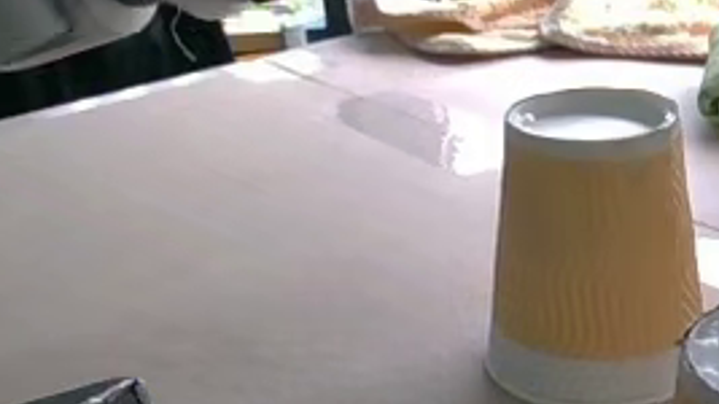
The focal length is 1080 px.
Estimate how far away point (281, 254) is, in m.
0.458
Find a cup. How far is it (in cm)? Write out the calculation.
Pixel: (593, 238)
Edges: (498, 242), (694, 257)
Apparent span = sqrt((694 - 498)^2 + (257 - 242)^2) = 197 px
Real span ≈ 6.0 cm
Distance = focal length * real span / apparent span = 1080 * 6.0 / 197 = 32.9 cm
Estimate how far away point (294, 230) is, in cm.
47.9
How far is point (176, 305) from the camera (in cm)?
42.2
